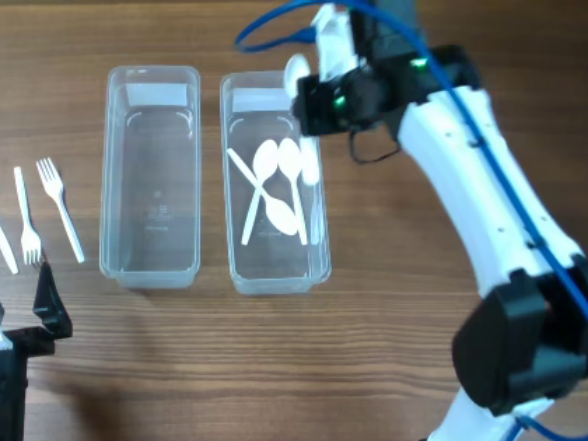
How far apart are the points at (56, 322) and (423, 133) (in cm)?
42.3
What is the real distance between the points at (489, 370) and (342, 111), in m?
0.324
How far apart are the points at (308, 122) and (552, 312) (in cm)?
32.3
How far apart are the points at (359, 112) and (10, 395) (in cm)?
46.8
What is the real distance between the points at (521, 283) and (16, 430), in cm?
49.6
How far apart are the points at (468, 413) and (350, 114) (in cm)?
32.0
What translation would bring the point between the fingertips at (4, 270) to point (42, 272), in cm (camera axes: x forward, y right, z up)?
-2.4, 5.1, -0.1
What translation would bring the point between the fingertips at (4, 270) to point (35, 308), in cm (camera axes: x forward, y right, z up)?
-6.5, 5.4, -3.9
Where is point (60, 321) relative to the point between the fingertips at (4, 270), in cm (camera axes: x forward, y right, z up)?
-4.3, 7.6, -5.5
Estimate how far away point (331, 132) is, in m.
0.722
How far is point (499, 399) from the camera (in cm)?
48.0
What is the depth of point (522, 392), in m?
0.482
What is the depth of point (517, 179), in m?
0.490
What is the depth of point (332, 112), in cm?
70.3
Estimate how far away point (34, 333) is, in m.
0.683
